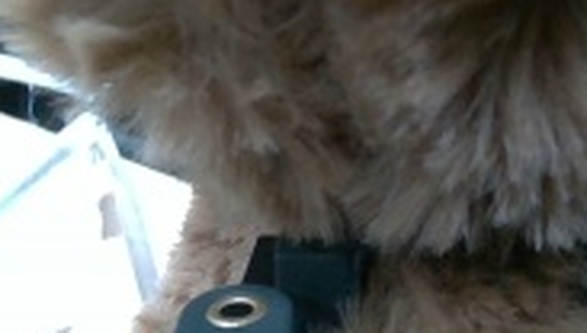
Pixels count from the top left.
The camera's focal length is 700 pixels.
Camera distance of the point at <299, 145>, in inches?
approx. 2.7 in
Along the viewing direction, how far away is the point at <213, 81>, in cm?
approx. 6.7 cm
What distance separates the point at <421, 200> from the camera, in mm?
approx. 67 mm
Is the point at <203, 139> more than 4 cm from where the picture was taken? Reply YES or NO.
YES
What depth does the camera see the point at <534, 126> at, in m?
approx. 0.060 m
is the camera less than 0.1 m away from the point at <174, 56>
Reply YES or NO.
YES
